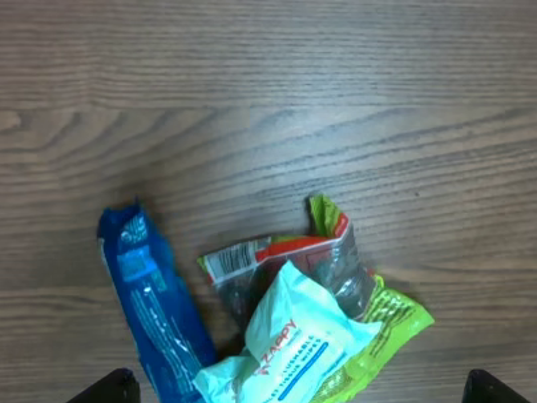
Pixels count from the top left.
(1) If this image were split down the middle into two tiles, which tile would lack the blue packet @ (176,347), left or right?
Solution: right
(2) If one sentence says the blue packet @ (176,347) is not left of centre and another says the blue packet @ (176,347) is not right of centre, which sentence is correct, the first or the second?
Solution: the second
